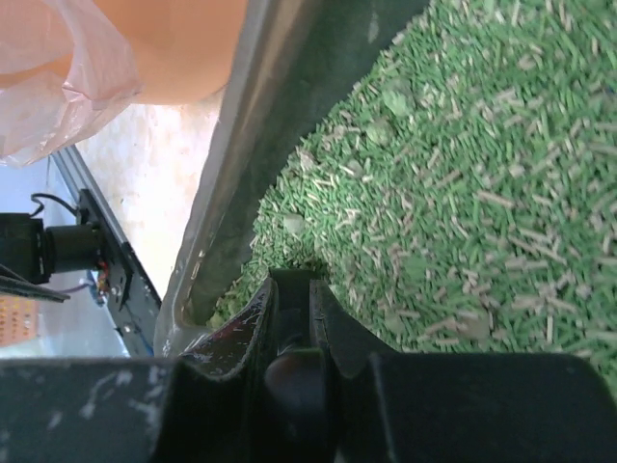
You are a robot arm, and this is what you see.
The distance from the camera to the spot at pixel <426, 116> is 163 millimeters.
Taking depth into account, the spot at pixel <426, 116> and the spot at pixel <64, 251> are 480 millimeters apart.
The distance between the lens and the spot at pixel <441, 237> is 133 millimeters.
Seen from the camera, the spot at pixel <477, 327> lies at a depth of 125 millimeters.
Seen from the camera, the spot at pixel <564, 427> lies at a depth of 31 millimeters.
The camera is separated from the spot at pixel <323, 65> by 162 millimeters.
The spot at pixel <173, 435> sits 33 millimeters from the camera.
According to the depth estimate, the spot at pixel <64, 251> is 472 millimeters from the camera.
